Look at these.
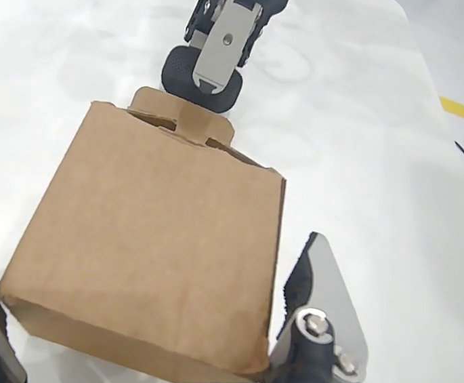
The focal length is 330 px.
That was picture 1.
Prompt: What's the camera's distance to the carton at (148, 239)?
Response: ~10.0 centimeters

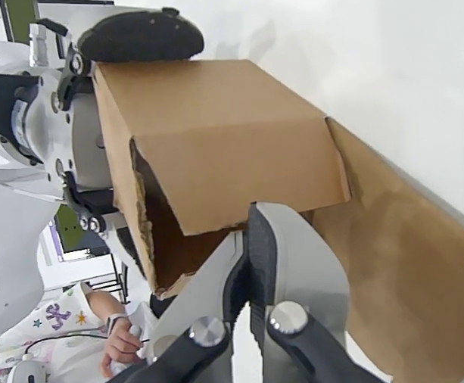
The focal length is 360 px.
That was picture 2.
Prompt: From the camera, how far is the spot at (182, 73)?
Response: ~17.8 centimeters

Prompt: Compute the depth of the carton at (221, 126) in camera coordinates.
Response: ~13.7 centimeters

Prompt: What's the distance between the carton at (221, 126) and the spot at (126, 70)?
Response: ~6.6 centimeters

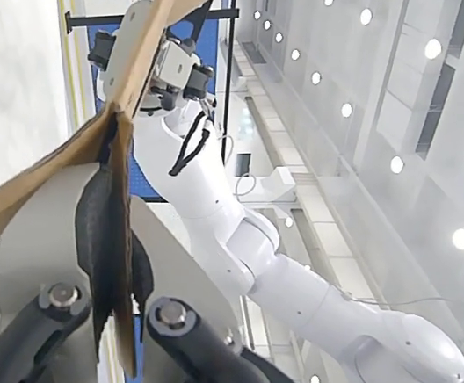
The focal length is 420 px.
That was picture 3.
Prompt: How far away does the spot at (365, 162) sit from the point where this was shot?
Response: ~598.6 centimeters

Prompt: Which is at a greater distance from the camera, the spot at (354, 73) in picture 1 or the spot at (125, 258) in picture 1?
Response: the spot at (354, 73) in picture 1

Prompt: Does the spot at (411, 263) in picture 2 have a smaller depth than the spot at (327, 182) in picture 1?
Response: yes

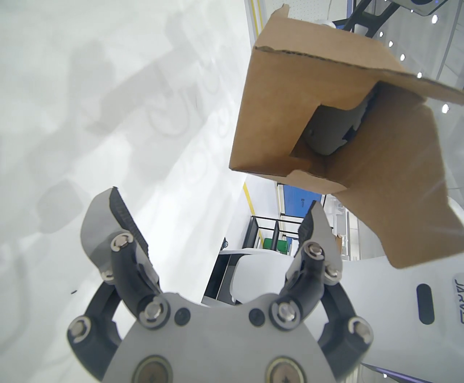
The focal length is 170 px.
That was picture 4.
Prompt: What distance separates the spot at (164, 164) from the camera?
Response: ~22.5 centimeters

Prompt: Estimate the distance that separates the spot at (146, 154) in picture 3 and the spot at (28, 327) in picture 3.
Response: ~36.6 centimeters

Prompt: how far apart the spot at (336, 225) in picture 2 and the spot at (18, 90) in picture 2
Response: ~22.9 centimeters

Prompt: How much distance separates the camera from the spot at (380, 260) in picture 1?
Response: ~25.8 centimeters

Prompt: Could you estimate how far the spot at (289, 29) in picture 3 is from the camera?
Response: ~718.9 centimeters

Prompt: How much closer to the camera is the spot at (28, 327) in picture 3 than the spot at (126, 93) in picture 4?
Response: 9.1 centimeters

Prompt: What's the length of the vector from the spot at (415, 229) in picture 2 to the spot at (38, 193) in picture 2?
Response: ~36.2 centimeters

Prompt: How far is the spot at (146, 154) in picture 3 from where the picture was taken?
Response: ~43.2 centimeters

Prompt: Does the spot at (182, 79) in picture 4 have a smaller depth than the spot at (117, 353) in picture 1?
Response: no

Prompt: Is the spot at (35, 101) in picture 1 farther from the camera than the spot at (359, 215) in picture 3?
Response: no

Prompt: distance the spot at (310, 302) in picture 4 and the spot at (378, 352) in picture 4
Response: ~42.5 centimeters

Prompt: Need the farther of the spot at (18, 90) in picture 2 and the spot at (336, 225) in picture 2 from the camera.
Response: the spot at (18, 90) in picture 2

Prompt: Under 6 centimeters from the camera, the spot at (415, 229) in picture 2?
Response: no

